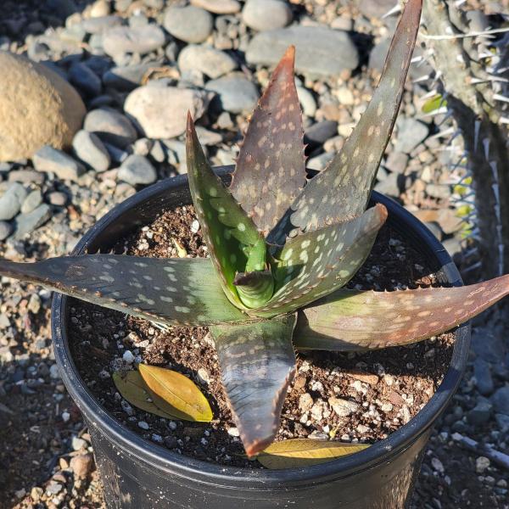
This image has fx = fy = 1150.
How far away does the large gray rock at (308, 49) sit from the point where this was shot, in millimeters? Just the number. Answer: 802
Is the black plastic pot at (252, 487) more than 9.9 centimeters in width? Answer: yes
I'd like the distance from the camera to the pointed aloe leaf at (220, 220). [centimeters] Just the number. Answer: 45.6
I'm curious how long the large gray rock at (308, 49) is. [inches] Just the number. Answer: 3.0
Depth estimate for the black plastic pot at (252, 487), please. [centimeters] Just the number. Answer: 42.1
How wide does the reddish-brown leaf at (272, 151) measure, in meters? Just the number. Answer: 0.026
